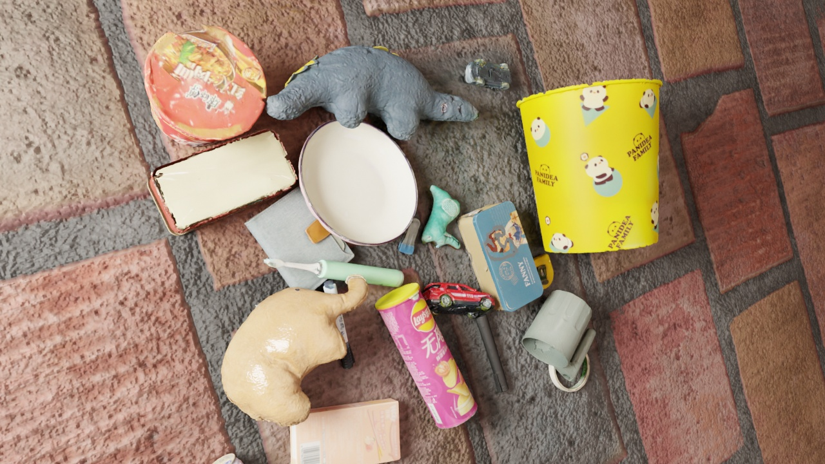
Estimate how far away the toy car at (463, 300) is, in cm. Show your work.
Opposite edges: (423, 296), (496, 303)
True size parallel to the image plane ≈ 11.4 cm
Size in pixels = √((496 − 423)² + (303 − 296)²) = 73 px
Focal length ≈ 590 px
Distance from the camera = focal length × true size ÷ size in pixels = 590 × 11.4 ÷ 73 = 92.1 cm
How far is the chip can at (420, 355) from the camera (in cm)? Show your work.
Opposite edges: (393, 289), (461, 423)
True size parallel to the image plane ≈ 22.3 cm
Size in pixels = √((461 − 393)² + (423 − 289)²) = 150 px
Distance from the camera = focal length × true size ÷ size in pixels = 590 × 22.3 ÷ 150 = 87.7 cm
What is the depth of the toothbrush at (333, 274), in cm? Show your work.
Opposite edges: (263, 261), (404, 279)
True size parallel to the image plane ≈ 19.6 cm
Size in pixels = √((404 − 263)² + (279 − 261)²) = 142 px
Distance from the camera = focal length × true size ÷ size in pixels = 590 × 19.6 ÷ 142 = 81.4 cm
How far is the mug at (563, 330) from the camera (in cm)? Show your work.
Opposite edges: (584, 300), (545, 364)
True size parallel to the image plane ≈ 12.6 cm
Size in pixels = √((584 − 545)² + (364 − 300)²) = 75 px
Distance from the camera = focal length × true size ÷ size in pixels = 590 × 12.6 ÷ 75 = 99.1 cm
